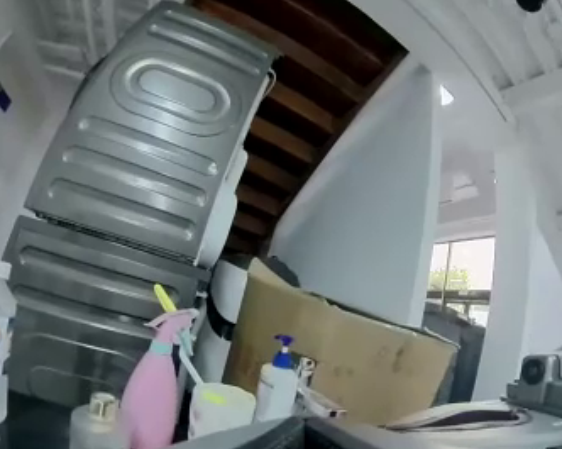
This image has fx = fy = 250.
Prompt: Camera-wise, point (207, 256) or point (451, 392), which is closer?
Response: Point (207, 256)

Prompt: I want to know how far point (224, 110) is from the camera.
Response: Approximately 79.3 cm

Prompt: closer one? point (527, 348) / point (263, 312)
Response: Point (263, 312)

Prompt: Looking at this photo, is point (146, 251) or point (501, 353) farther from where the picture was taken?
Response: Point (501, 353)

